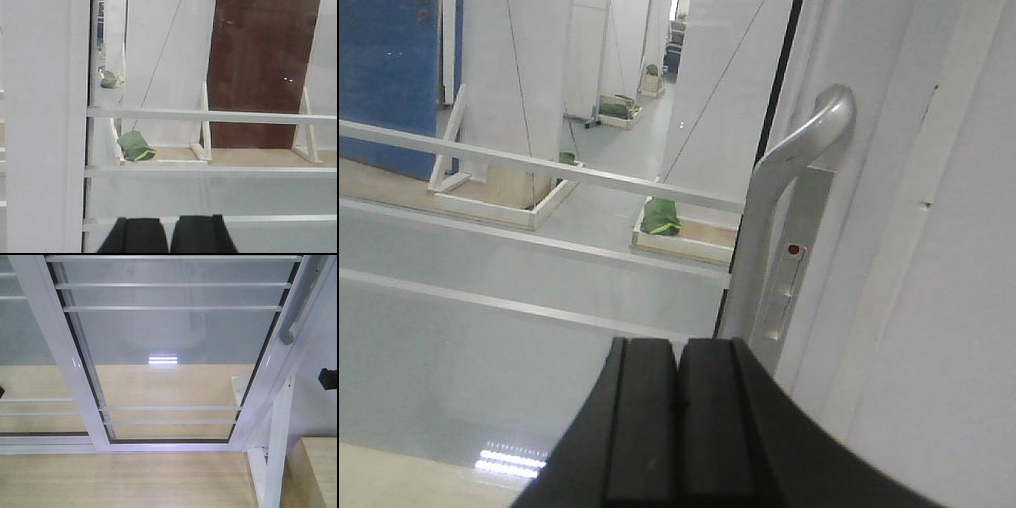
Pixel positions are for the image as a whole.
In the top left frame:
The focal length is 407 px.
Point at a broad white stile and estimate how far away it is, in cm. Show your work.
Location: (45, 125)
Edge pixels: (6, 143), (84, 143)
Span in pixels = 84 − 6 = 78 px
Actual span ≈ 7.8 cm
Depth = focal length × actual span ÷ span in pixels = 407 × 7.8 ÷ 78 = 40.7 cm
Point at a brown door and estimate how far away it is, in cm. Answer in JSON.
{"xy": [269, 42], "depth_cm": 47.4}
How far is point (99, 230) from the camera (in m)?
0.470
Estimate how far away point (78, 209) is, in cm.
45.2
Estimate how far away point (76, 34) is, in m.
0.400
